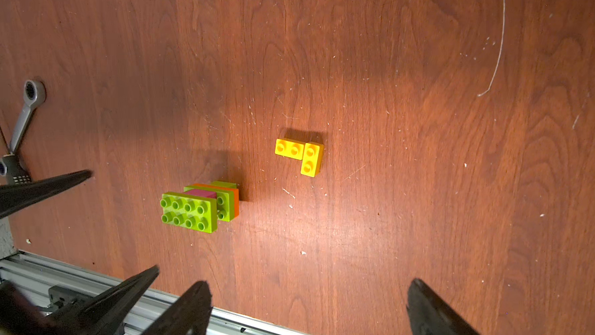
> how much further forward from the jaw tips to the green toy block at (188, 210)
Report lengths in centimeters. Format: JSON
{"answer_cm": 13.9}
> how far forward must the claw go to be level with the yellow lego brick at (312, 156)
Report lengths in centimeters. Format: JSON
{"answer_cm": 14.6}
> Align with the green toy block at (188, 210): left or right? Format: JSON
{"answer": "left"}
